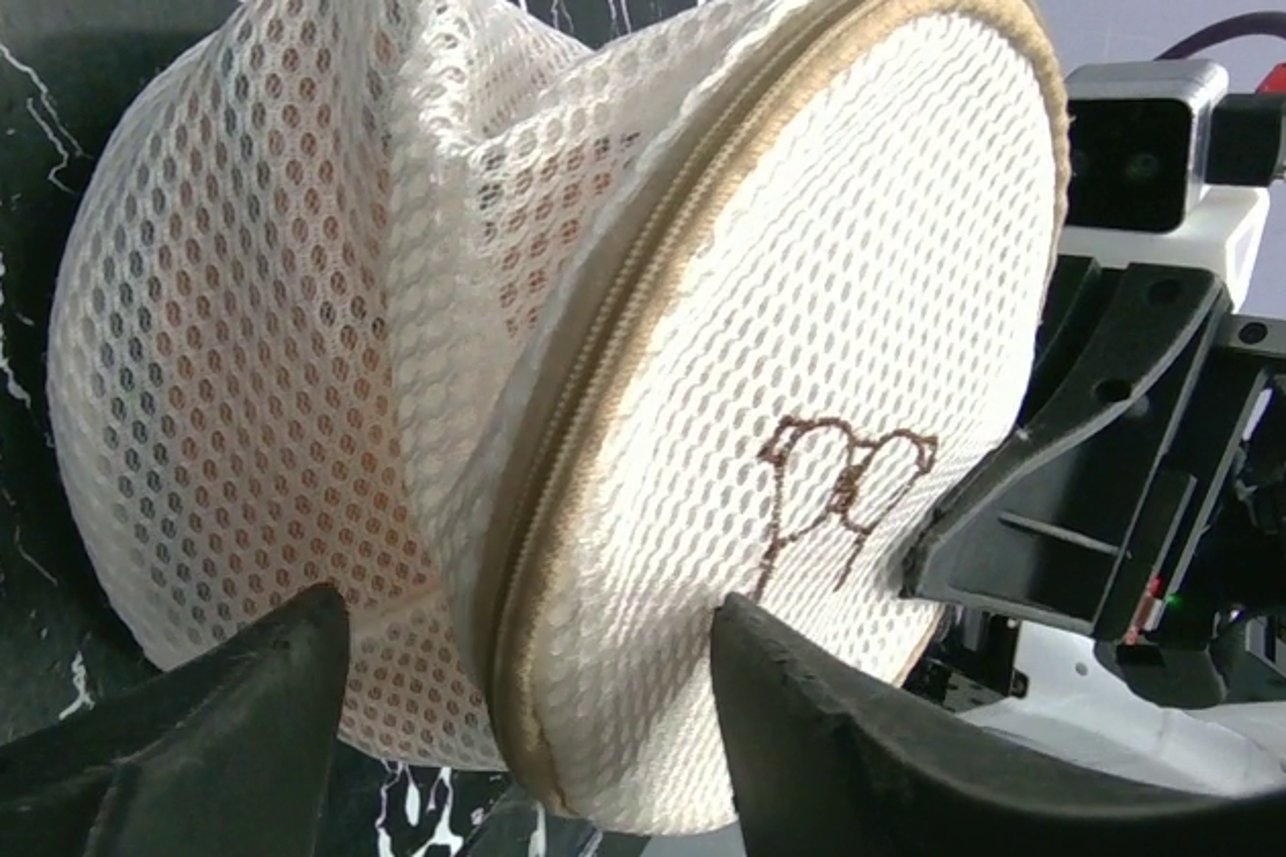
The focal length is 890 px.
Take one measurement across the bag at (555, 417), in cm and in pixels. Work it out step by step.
True span ≈ 19.3 cm
Opposite edges: (54, 417), (1013, 417)
Apparent span = 1013 - 54 = 959 px
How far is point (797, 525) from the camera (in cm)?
15.4
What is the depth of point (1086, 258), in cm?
24.0
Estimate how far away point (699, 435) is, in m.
0.125
